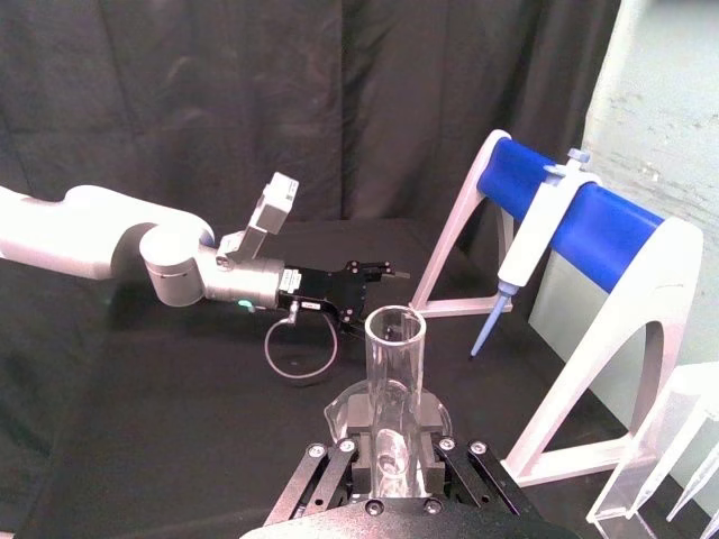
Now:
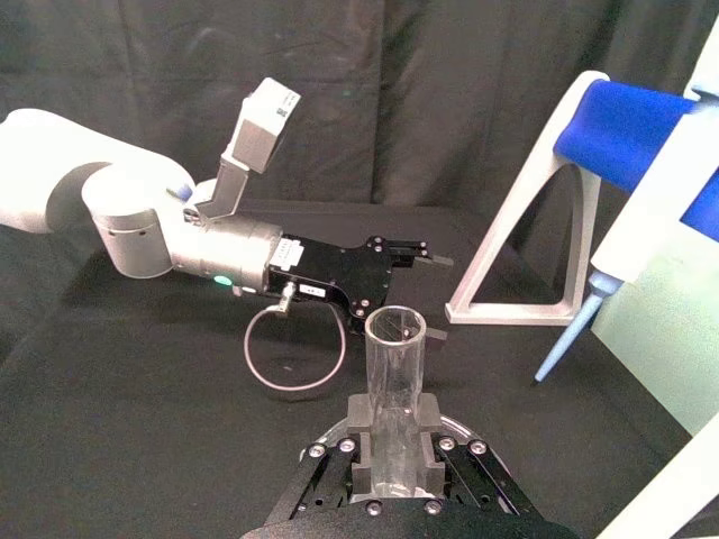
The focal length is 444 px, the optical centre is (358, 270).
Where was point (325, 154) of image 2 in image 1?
[299, 182]
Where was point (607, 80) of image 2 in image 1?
[509, 138]
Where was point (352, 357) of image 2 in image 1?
[342, 350]
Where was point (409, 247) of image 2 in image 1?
[377, 267]
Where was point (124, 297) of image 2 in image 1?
[155, 319]
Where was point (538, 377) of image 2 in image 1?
[473, 353]
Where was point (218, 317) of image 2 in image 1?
[233, 329]
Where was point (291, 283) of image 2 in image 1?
[295, 301]
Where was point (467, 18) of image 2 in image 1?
[410, 66]
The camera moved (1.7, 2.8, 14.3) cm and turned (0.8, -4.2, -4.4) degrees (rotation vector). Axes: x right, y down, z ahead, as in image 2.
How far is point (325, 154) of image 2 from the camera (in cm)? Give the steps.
Match in image 1: (299, 182)
Lens distortion: small
With the camera's turn undone = (299, 182) rotated by (-0.8, 4.2, 4.4) degrees = (339, 186)
Parallax in y = 186 - 154 = 32 px
Pixels from centre = 186 - 270 = -84 px
Depth = (focal length * move down - pixels from centre * move ahead) / parallax = (444 * 2.8 - (-84) * 14.3) / 32 = (1243.2 - (-1201.2)) / 32 = 2444.4 / 32 = 76.4 cm
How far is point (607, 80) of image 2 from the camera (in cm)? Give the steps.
Match in image 1: (509, 138)
Lens distortion: small
With the camera's turn undone = (509, 138) rotated by (-0.8, 4.2, 4.4) degrees = (555, 155)
Parallax in y = 155 - 80 = 75 px
Pixels from centre = 155 - 270 = -115 px
Depth = (focal length * move down - pixels from centre * move ahead) / parallax = (444 * 2.8 - (-115) * 14.3) / 75 = (1243.2 - (-1644.5)) / 75 = 2887.7 / 75 = 38.5 cm
